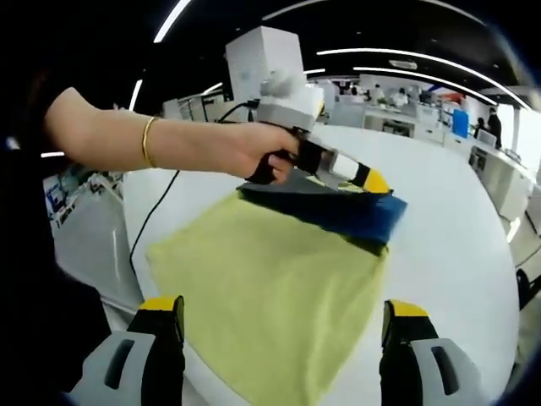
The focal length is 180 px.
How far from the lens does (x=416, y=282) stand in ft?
0.54

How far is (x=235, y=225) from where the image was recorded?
0.31m

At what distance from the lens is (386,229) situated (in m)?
0.23

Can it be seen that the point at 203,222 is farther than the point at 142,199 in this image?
No

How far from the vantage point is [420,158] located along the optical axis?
0.48 m

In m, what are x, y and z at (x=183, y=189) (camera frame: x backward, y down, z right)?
(-0.488, -0.089, -0.295)

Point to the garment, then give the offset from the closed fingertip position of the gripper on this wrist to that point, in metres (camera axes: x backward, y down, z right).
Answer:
(270, 279), offset (-0.082, 0.019, -0.022)

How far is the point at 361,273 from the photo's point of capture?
0.19m

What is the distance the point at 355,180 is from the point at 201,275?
0.760 ft

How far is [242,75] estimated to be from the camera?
8.039ft

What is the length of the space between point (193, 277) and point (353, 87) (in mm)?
5267

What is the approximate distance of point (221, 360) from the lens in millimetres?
130

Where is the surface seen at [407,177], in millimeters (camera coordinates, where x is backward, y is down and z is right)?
(-375, -107, 334)

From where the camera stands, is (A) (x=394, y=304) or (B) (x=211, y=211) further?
(B) (x=211, y=211)

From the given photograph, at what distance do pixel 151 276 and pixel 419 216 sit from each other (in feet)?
1.56

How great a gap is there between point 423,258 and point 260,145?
25.3 cm

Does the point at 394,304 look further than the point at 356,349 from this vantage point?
No

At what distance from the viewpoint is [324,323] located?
0.15 m
